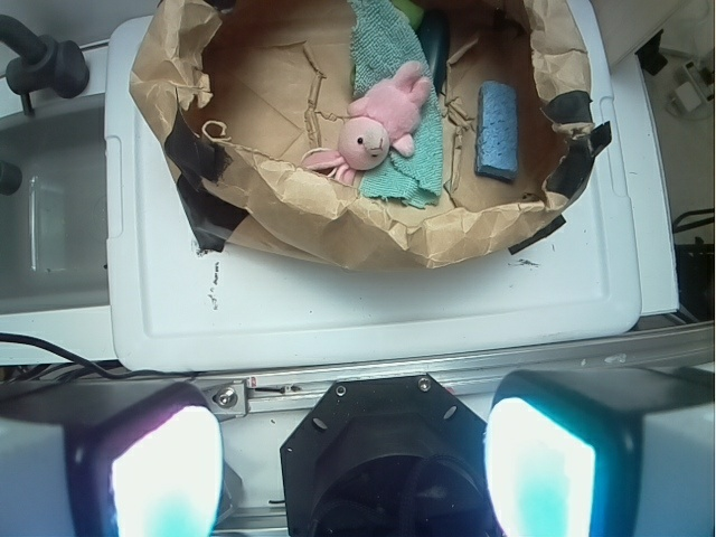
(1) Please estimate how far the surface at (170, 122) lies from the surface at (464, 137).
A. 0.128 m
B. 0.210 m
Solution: B.
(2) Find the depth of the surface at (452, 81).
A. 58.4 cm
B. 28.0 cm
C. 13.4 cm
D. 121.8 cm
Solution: B.
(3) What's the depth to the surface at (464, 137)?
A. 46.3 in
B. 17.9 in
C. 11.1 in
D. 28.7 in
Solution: C.
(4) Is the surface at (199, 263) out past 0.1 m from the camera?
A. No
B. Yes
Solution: B.
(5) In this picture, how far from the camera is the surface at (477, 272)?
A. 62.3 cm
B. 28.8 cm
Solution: B.
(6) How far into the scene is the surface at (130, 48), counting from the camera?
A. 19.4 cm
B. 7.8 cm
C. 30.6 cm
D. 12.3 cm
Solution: C.
